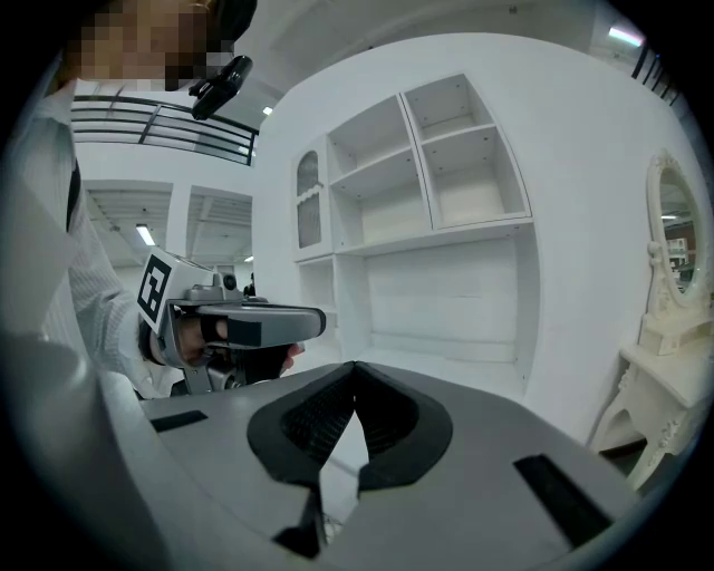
1. Which is farther out, the spot at (402, 225) or the spot at (271, 209)?
spot at (271, 209)
2. Which is farther out, the spot at (283, 294) or the spot at (493, 220)?
spot at (283, 294)
3. Which is farther out, the spot at (391, 260) or the spot at (209, 214)?
spot at (209, 214)
4. Distance between the spot at (271, 209) and the spot at (402, 225) please
Report lengths in inches. Roughly is fine. Number only.
55
